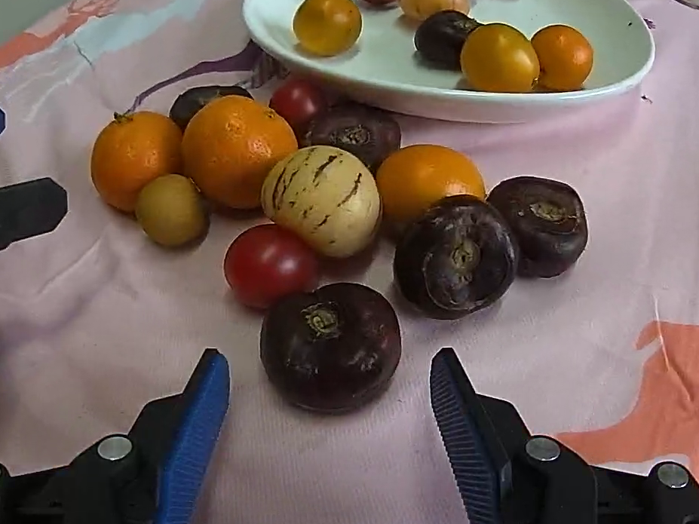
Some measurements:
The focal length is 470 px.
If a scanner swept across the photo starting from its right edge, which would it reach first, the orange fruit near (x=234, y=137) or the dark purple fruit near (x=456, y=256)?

the dark purple fruit

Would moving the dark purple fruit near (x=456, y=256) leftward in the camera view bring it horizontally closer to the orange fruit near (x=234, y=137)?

yes

